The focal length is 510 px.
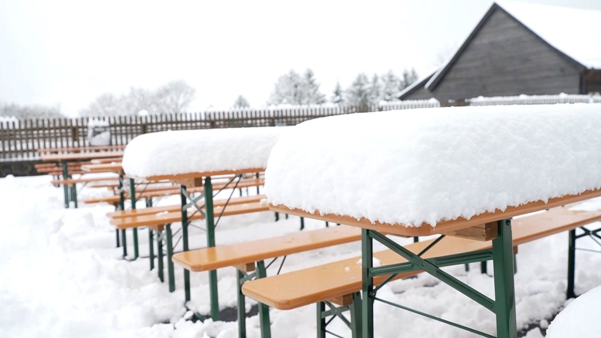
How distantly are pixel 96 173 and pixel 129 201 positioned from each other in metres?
5.11

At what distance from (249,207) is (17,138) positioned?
12308mm

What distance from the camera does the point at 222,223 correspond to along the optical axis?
257 inches

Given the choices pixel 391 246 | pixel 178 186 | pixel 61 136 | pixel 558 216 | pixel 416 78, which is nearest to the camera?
pixel 391 246

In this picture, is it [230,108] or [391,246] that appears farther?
[230,108]

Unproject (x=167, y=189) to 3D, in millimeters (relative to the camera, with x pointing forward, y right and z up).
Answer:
(6777, -1760, -275)

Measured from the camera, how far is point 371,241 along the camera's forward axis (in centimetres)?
217

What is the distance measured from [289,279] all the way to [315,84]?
45189 mm

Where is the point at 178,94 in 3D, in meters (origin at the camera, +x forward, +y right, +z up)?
(51.94, -12.33, 7.50)

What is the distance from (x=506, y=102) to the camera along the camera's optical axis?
20.2 metres

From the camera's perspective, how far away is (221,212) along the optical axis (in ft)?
14.6

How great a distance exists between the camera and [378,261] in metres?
2.92

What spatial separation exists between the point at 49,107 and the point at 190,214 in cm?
5862

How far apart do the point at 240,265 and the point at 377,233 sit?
47.7 inches

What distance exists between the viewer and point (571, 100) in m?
18.0

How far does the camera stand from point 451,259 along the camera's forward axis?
2.04 meters

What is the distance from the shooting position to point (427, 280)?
419 cm

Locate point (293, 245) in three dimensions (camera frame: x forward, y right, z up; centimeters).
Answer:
(330, -4, -49)

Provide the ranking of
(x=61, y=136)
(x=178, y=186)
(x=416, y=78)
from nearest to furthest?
(x=178, y=186) < (x=61, y=136) < (x=416, y=78)

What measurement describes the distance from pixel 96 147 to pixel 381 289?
939 cm

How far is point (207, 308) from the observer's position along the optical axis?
3727mm

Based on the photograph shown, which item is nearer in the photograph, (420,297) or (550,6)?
(420,297)
